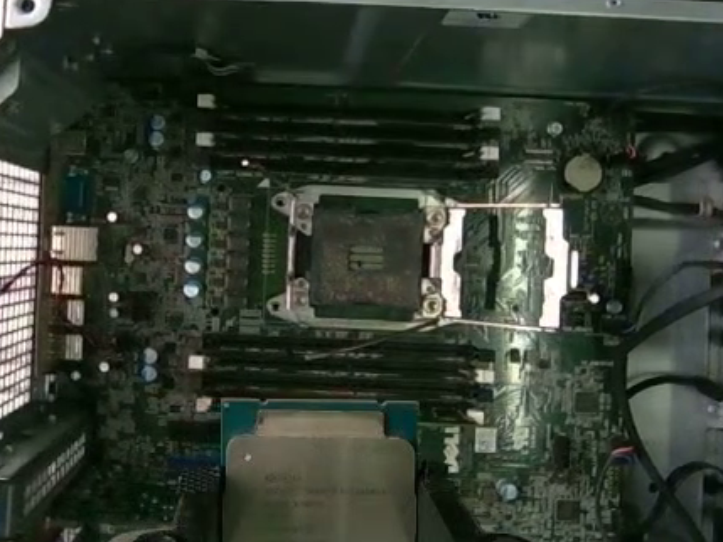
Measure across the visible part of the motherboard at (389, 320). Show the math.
True span ≈ 29.7 cm
Edges: (54, 296), (614, 337)
Apparent span = sqrt((614 - 54)^2 + (337 - 296)^2) = 561 px
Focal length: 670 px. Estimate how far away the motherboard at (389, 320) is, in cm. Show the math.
Depth = focal length * true span / apparent span = 670 * 29.7 / 561 = 35.5 cm
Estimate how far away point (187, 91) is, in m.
0.354
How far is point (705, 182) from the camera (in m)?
0.374
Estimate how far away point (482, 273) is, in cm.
35.7
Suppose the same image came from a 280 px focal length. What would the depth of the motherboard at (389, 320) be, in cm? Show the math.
Depth = focal length * true span / apparent span = 280 * 29.7 / 561 = 14.8 cm
